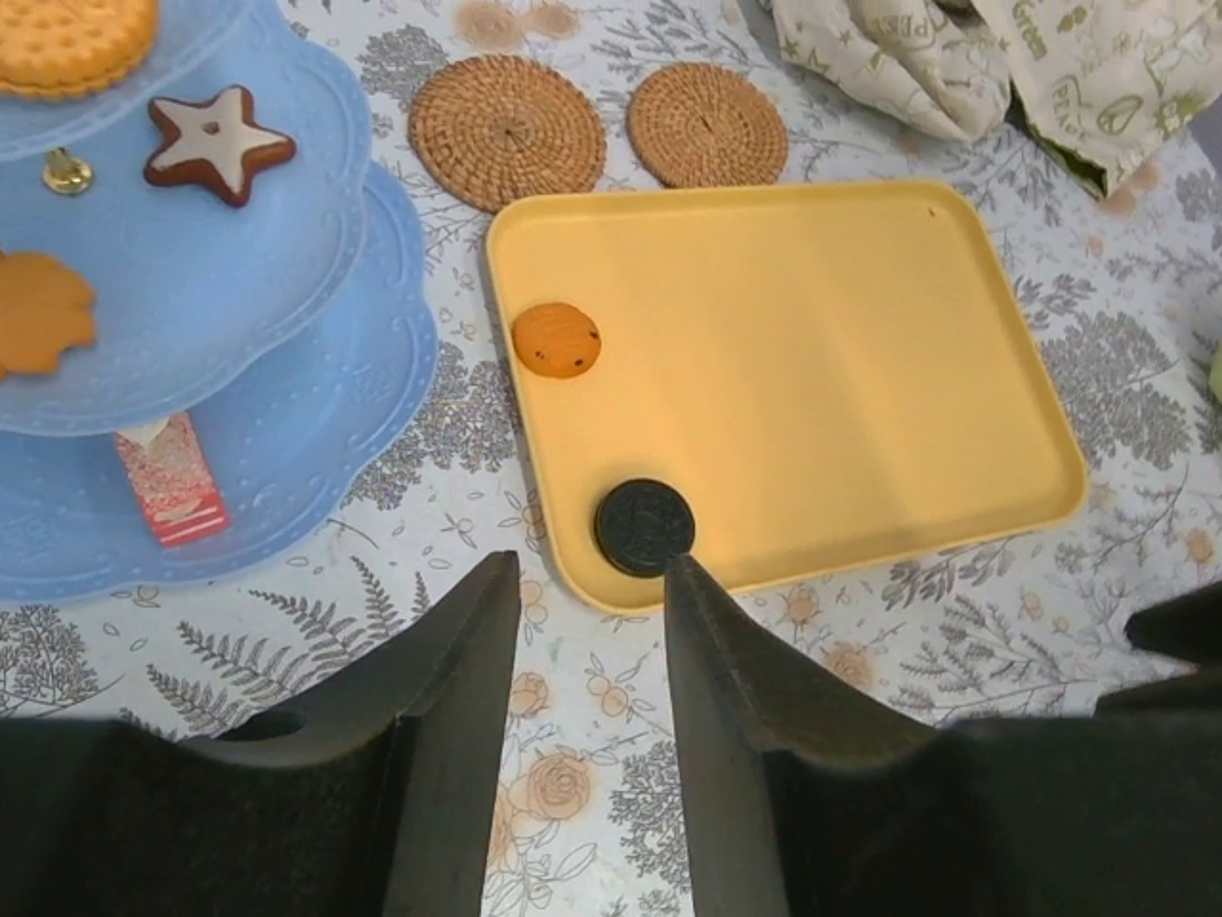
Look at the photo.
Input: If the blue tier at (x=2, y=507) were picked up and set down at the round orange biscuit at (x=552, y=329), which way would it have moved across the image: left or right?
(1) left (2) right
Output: 2
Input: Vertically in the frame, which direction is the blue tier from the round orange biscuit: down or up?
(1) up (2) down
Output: 2
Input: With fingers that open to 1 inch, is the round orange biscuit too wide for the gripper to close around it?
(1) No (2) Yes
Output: 2
